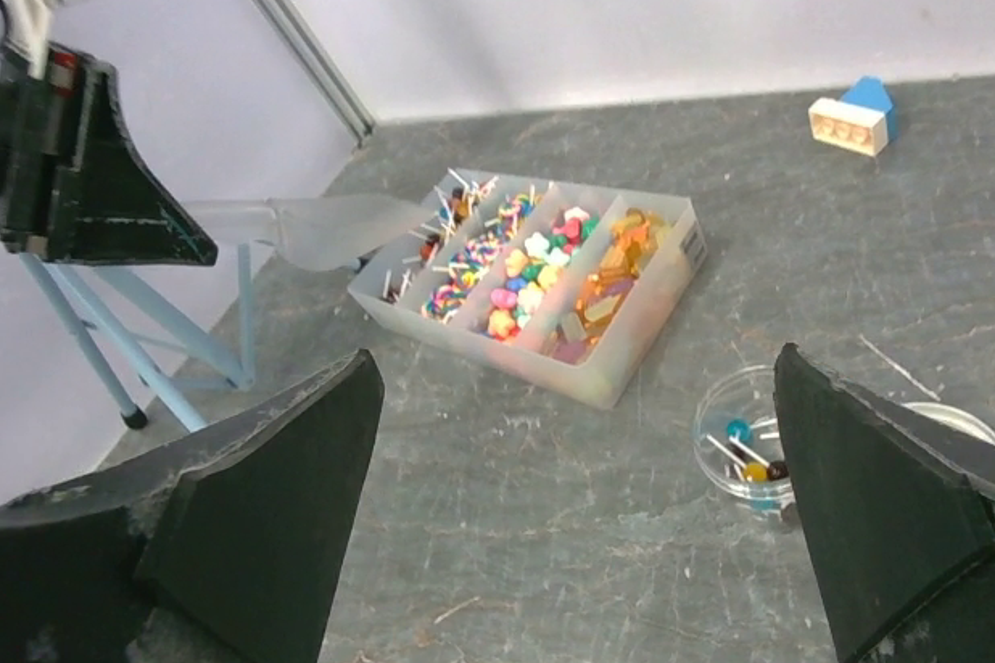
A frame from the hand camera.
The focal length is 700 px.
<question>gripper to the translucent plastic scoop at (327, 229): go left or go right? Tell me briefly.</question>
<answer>My answer: left.</answer>
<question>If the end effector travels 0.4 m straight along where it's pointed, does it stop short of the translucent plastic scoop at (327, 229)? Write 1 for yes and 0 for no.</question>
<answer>0</answer>
